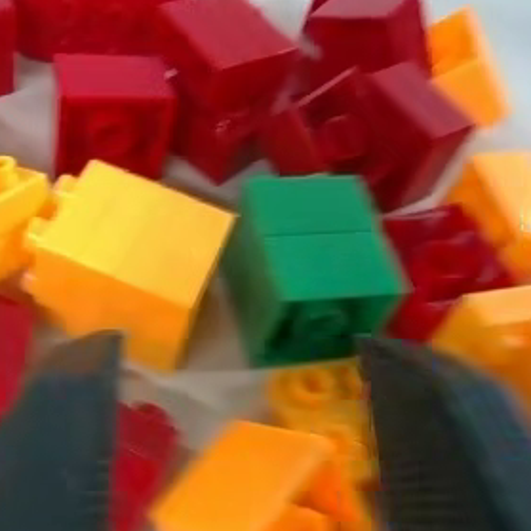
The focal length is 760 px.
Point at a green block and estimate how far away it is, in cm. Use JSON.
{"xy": [313, 275], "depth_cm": 16.7}
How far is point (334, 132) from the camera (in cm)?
20.7
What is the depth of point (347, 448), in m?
0.15
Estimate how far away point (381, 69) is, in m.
0.22
